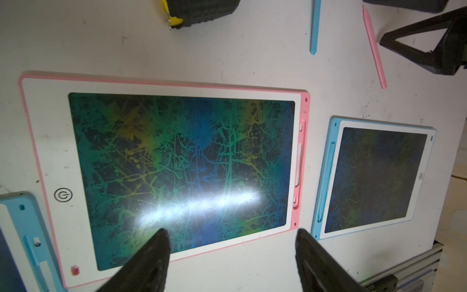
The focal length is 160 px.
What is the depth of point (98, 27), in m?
0.139
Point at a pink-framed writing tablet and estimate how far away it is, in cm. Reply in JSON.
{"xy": [176, 164], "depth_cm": 17.8}
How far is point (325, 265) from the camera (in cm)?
6.7
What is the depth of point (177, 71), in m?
0.164
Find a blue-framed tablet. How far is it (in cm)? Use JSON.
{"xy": [373, 176], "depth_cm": 29.4}
